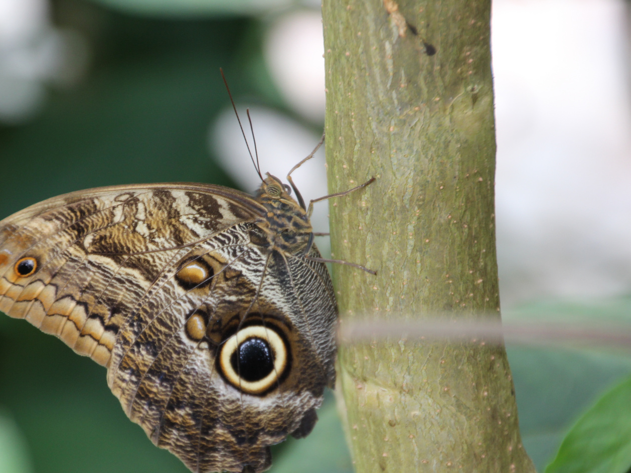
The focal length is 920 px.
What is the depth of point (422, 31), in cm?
12.6
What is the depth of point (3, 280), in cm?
18.2
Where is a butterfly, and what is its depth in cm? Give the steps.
Pixel: (180, 306)
Edge pixels: (1, 221), (333, 384)
Size in pixels = sqrt((333 - 1)^2 + (384 - 221)^2) = 370 px
True size: about 7.3 cm
Distance from the camera = focal length * true size / size in pixels = 920 * 7.3 / 370 = 18.2 cm
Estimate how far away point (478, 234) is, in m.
0.133
